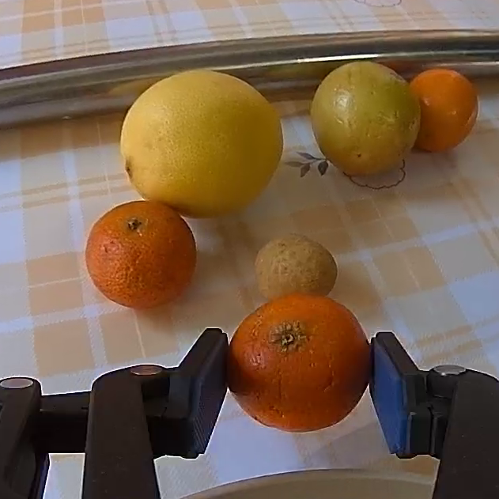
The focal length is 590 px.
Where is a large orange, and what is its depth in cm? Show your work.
Pixel: (299, 362)
Endpoints: (298, 294), (298, 431)
Span in pixels = 431 - 294 = 137 px
True span ≈ 3.1 cm
Distance from the camera = focal length × true span / span in pixels = 590 × 3.1 / 137 = 13.4 cm
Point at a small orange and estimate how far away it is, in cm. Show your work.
Pixel: (141, 248)
Endpoints: (91, 279), (190, 230)
Span in pixels = √((190 - 91)² + (279 - 230)²) = 110 px
True span ≈ 3.7 cm
Distance from the camera = focal length × true span / span in pixels = 590 × 3.7 / 110 = 19.8 cm
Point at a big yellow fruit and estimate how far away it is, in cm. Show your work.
Pixel: (202, 141)
Endpoints: (128, 112), (273, 172)
Span in pixels = √((273 - 128)² + (172 - 112)²) = 157 px
True span ≈ 5.7 cm
Distance from the camera = focal length × true span / span in pixels = 590 × 5.7 / 157 = 21.4 cm
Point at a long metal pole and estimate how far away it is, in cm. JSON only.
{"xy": [92, 84], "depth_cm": 24.3}
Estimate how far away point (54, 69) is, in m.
0.238
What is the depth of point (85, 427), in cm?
9.0
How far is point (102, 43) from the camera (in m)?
0.303
